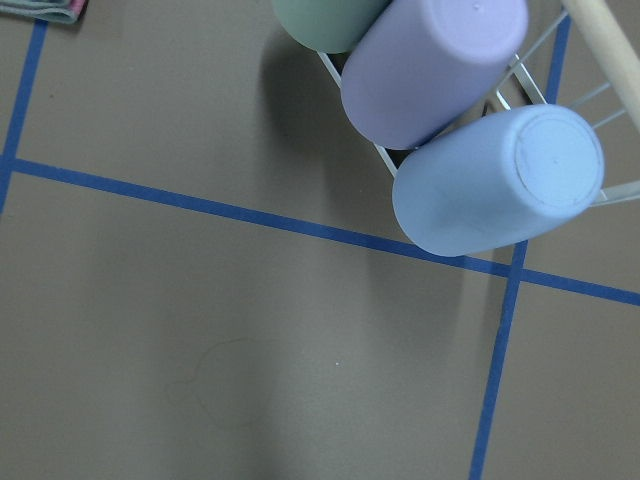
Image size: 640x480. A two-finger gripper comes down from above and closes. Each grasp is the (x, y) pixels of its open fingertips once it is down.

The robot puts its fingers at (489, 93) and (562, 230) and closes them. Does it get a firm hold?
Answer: Yes

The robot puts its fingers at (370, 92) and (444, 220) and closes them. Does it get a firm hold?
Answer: No

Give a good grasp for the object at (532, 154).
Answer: [[473, 107], [538, 242]]

